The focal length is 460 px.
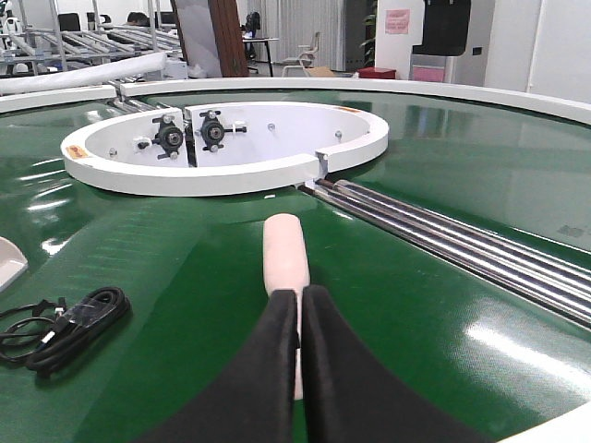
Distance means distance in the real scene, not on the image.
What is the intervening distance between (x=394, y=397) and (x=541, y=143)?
101.3 centimetres

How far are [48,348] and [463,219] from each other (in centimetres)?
49.2

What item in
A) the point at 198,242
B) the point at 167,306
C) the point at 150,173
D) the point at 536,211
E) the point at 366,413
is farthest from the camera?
the point at 150,173

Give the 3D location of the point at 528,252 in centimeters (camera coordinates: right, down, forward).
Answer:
(26.0, 5.2, 51.9)

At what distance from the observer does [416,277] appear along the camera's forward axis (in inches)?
18.51

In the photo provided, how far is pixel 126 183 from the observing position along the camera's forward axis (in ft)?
2.236

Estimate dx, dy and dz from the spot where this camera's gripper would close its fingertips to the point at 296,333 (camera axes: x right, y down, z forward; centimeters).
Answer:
(0.0, -0.1, -1.6)

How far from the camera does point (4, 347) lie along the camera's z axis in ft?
1.251

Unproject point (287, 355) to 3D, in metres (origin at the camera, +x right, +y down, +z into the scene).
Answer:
(-0.002, 0.028, 0.086)

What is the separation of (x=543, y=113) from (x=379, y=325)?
106.3 centimetres

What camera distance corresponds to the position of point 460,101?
141.2 cm

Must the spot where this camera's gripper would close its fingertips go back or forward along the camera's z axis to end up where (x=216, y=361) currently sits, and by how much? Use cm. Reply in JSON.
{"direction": "forward", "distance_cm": 24.3}

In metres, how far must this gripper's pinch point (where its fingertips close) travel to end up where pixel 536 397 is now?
0.281

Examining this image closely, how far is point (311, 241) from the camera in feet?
1.813

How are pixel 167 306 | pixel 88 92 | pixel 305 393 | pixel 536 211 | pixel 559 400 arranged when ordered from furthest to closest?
pixel 88 92
pixel 536 211
pixel 167 306
pixel 559 400
pixel 305 393

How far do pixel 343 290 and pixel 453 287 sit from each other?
108mm

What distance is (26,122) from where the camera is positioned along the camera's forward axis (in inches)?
47.10

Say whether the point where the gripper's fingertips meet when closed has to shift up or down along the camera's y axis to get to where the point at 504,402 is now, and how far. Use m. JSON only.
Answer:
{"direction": "down", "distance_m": 0.106}

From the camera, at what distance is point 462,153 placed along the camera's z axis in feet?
2.904

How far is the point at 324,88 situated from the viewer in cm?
170.6

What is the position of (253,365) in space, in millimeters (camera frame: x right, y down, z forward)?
(-8, 28, 80)

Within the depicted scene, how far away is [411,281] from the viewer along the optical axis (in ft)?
1.520

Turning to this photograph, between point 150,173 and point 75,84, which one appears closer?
point 150,173

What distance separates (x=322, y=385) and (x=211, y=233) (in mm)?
511

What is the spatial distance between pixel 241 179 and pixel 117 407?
398mm

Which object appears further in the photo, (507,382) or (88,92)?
(88,92)

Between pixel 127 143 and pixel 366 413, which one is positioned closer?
pixel 366 413
